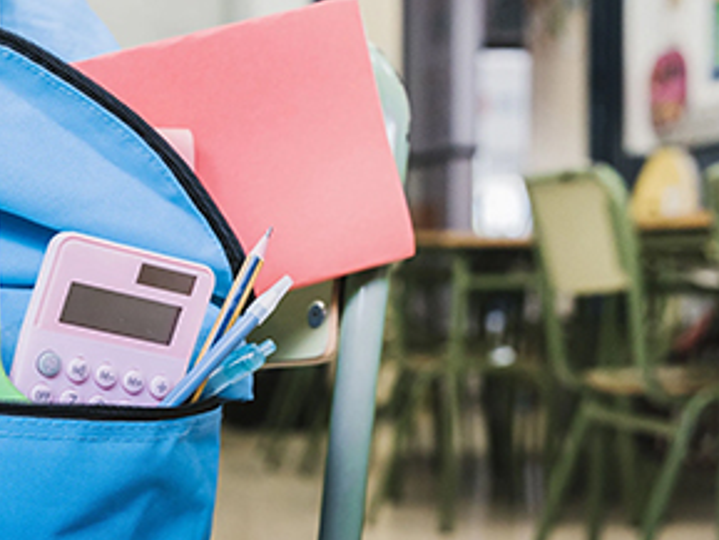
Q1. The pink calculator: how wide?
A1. That'd be about 8.2 cm.

